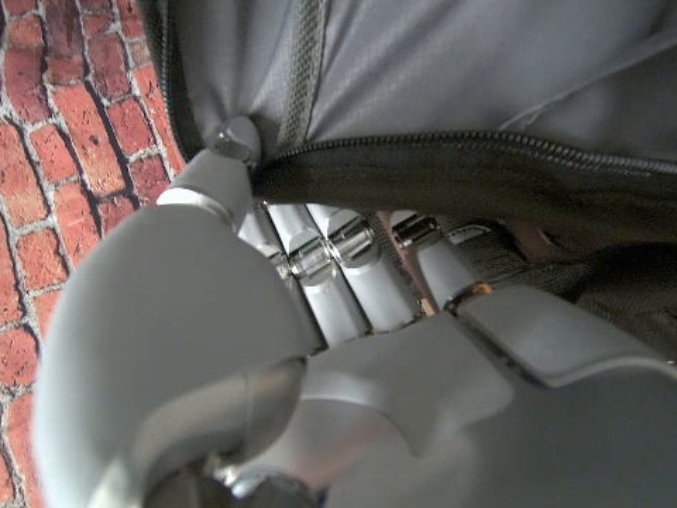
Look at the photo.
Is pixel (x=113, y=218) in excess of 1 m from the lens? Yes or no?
No.
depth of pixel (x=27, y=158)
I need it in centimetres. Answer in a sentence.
From the lens, pixel (x=27, y=158) is about 49.7 cm away.
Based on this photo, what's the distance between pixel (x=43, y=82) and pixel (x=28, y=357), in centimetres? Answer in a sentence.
The direct distance between pixel (x=43, y=82) and pixel (x=28, y=357) works out to 42.8 cm.
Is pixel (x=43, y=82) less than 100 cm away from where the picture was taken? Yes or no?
Yes.
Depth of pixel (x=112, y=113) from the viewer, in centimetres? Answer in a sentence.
The distance between the lens and pixel (x=112, y=113) is 52.7 cm.
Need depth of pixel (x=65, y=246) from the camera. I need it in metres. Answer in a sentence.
In camera coordinates, pixel (x=65, y=246) has a depth of 0.488 m.
